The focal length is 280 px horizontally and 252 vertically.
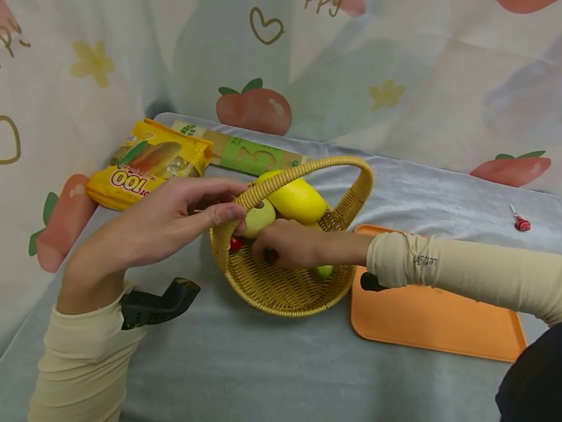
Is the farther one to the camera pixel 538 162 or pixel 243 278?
pixel 538 162

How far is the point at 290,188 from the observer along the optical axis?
0.44 meters

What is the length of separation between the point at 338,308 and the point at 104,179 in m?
0.42

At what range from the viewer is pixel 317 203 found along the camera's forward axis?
0.44m

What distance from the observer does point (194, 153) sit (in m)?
0.48

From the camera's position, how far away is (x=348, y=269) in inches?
16.88

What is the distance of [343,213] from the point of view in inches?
16.73

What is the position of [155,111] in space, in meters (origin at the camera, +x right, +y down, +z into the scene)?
(-0.280, -0.249, 0.651)

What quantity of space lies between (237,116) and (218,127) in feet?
0.15

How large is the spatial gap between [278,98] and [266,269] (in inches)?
14.35

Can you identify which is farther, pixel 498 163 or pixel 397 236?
pixel 498 163

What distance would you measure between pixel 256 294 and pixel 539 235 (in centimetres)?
62.9

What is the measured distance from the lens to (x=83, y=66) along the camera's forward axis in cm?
41.2

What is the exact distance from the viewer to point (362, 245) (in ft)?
0.98

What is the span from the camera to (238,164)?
1.817 ft

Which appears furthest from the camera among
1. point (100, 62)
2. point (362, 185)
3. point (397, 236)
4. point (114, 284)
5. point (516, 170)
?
point (516, 170)

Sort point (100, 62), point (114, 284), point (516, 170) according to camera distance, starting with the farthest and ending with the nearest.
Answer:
point (516, 170) > point (100, 62) > point (114, 284)

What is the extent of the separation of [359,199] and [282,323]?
22.8 centimetres

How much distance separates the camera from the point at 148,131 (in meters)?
0.47

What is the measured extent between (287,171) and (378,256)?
13.5 centimetres

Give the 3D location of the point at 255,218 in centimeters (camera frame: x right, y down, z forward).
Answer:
(-3.8, 1.2, 42.8)

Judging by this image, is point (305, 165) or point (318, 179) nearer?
point (305, 165)

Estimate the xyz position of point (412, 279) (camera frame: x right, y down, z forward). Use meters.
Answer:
(0.134, 0.078, 0.281)
